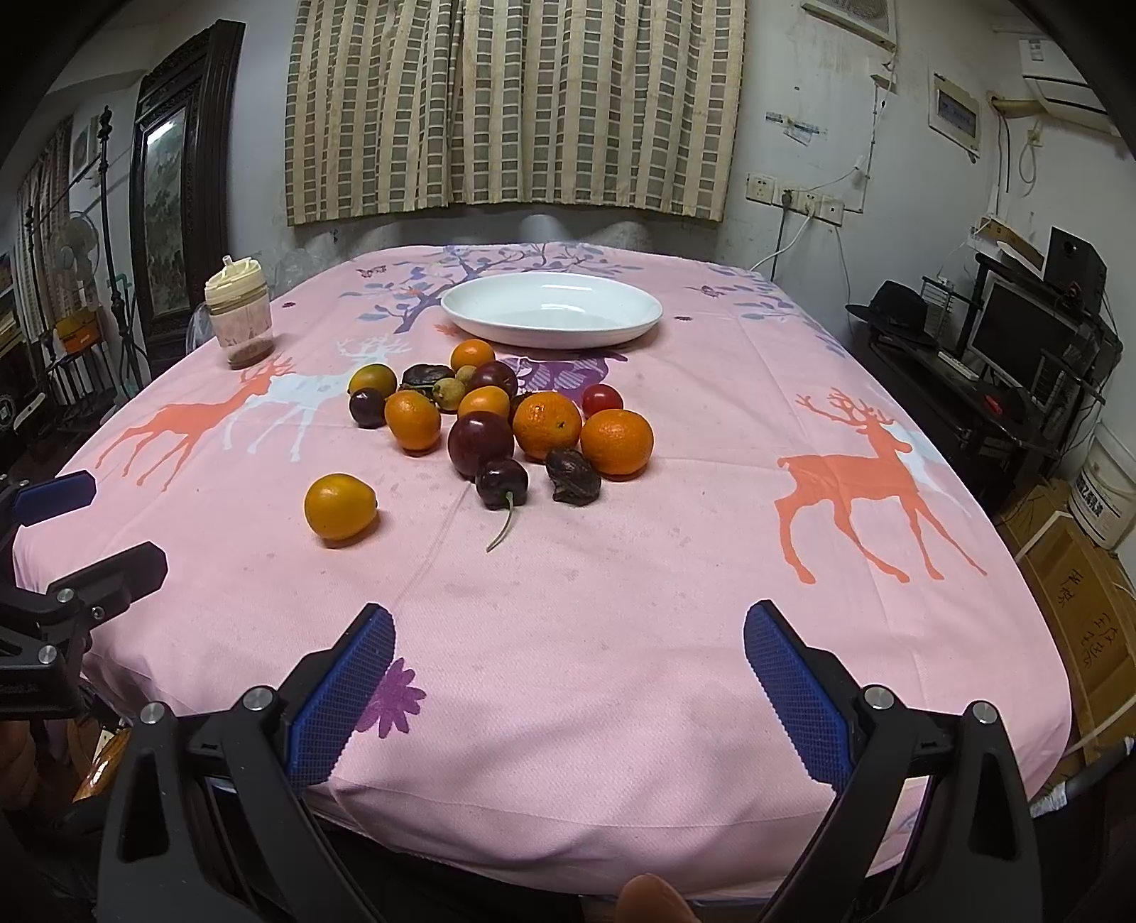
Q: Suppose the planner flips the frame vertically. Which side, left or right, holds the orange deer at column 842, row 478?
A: Right.
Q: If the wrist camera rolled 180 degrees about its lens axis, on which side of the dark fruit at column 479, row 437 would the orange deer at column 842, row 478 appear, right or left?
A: Left.
